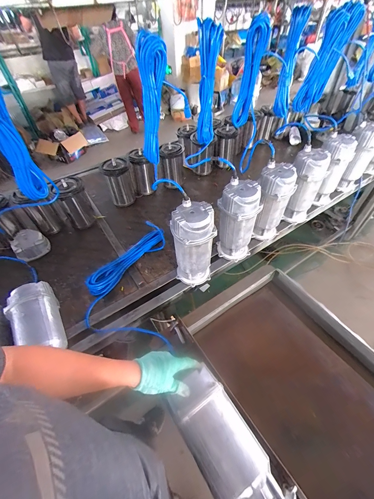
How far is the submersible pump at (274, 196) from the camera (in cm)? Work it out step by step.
Endpoints: (274, 160), (265, 240)
Physical size ≈ 31.6 cm
Size in pixels = √((274 − 265)² + (240 − 160)²) = 81 px
Focal length ≈ 230 px
Distance = focal length × physical size / size in pixels = 230 × 31.6 / 81 = 89.7 cm
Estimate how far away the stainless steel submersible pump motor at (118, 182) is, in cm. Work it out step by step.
Endpoints: (110, 158), (128, 206)
Physical size ≈ 25.8 cm
Size in pixels = √((128 − 110)² + (206 − 158)²) = 51 px
Distance = focal length × physical size / size in pixels = 230 × 25.8 / 51 = 116.4 cm
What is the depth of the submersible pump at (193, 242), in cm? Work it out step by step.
Endpoints: (189, 199), (201, 284)
Physical size ≈ 29.0 cm
Size in pixels = √((201 − 189)² + (284 − 199)²) = 86 px
Distance = focal length × physical size / size in pixels = 230 × 29.0 / 86 = 77.6 cm
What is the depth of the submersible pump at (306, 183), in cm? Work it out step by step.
Endpoints: (317, 148), (293, 223)
Physical size ≈ 33.7 cm
Size in pixels = √((317 − 293)² + (223 − 148)²) = 79 px
Distance = focal length × physical size / size in pixels = 230 × 33.7 / 79 = 98.1 cm
